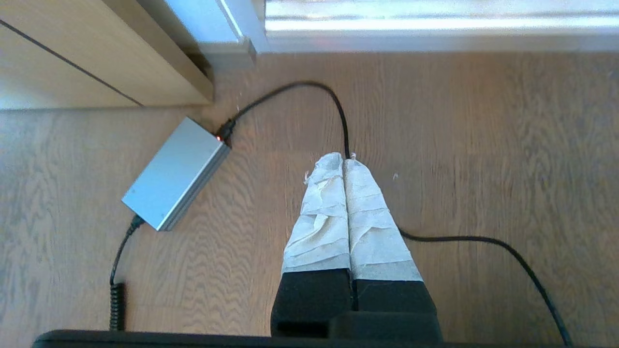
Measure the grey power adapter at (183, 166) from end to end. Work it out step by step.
Actual span ≈ 21.7 cm
Edges: (142, 218), (210, 133)
Span in the image = sqrt((210 - 142)^2 + (218 - 133)^2) = 109 px
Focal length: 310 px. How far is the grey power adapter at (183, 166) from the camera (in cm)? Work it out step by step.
Depth = focal length * actual span / span in the image = 310 * 21.7 / 109 = 61.7 cm
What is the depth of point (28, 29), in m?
0.410
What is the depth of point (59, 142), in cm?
73.0
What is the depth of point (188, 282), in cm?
65.5
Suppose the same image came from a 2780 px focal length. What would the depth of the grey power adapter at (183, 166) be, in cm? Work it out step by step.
Depth = focal length * actual span / span in the image = 2780 * 21.7 / 109 = 553.4 cm
